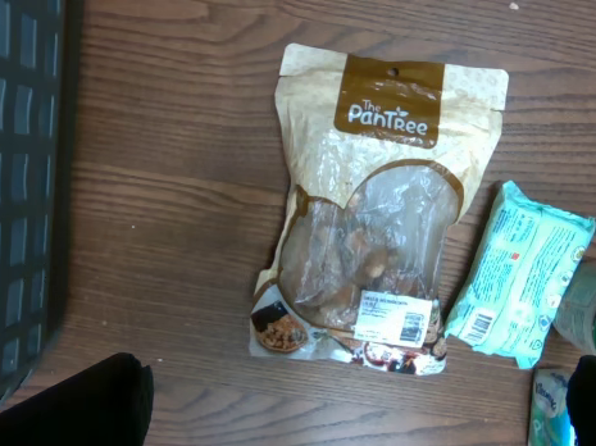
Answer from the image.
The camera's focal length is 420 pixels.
Measured at the fingertips, my distance to the snack pouch at pixel (x=378, y=219) is 193 mm.
